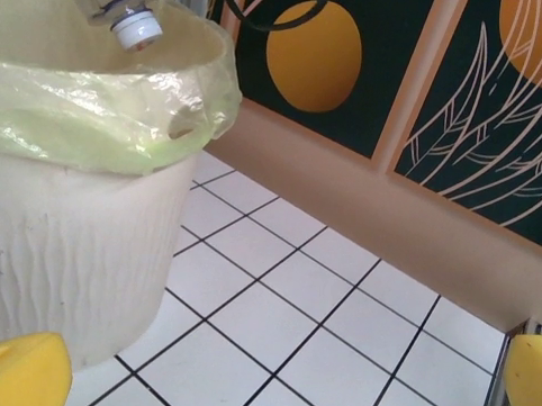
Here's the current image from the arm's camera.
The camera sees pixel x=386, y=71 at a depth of 0.66 m.
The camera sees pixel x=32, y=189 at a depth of 0.28 m.
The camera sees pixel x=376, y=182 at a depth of 0.73 m.
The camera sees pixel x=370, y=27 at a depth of 0.66 m.
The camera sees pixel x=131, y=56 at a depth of 0.47 m.
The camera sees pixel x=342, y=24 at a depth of 0.68 m.
